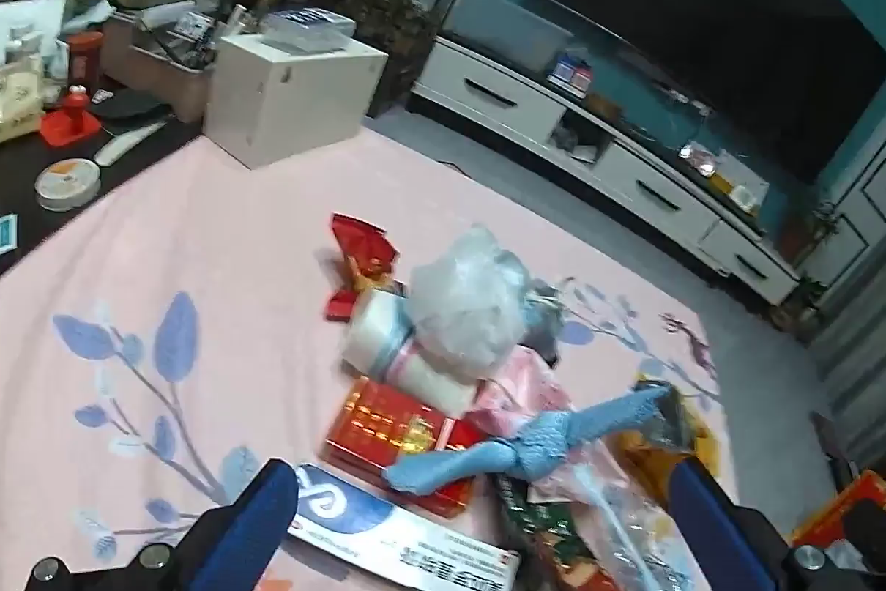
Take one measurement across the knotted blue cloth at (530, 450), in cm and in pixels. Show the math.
Actual size ≈ 3.3 cm
Opposite edges: (523, 426), (540, 479)
Size in the image = √((540 − 523)² + (479 − 426)²) = 56 px
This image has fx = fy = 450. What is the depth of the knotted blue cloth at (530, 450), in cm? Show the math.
Depth = focal length × actual size ÷ size in the image = 450 × 3.3 ÷ 56 = 26.5 cm
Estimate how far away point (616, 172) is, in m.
1.793
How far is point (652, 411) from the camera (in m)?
0.239
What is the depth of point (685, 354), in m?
0.543
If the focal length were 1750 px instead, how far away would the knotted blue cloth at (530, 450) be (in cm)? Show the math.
Depth = focal length × actual size ÷ size in the image = 1750 × 3.3 ÷ 56 = 103.1 cm
